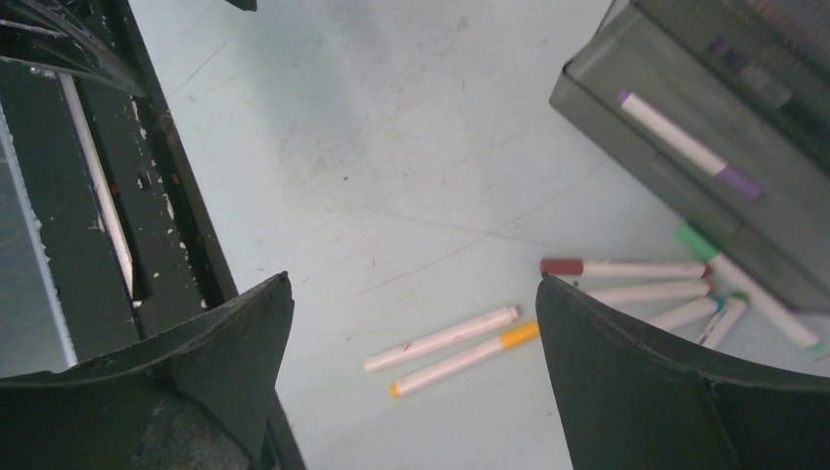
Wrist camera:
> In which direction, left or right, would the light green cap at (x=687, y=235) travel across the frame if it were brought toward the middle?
left
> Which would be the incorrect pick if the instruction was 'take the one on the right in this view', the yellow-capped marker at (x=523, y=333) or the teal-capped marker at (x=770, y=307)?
the yellow-capped marker
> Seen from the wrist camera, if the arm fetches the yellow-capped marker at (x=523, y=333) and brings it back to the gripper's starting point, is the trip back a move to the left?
yes
